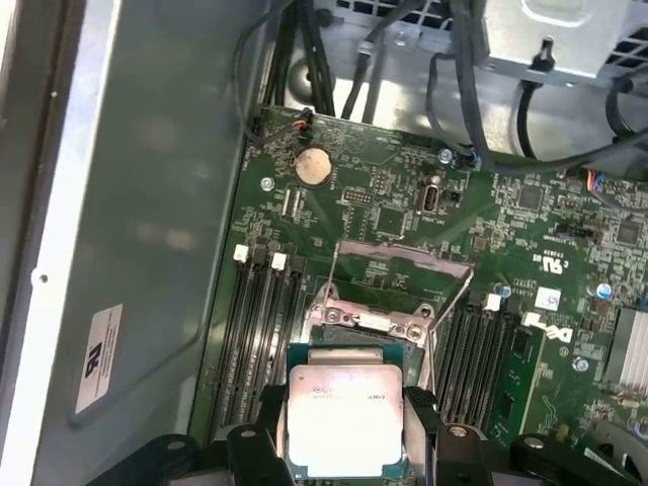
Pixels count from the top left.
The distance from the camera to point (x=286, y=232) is 23.0 cm.
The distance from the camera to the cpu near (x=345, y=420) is 14.4 cm.
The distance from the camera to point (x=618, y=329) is 22.5 cm.
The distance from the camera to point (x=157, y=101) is 12.5 cm.
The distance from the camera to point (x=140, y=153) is 12.1 cm.
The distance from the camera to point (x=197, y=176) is 17.4 cm.
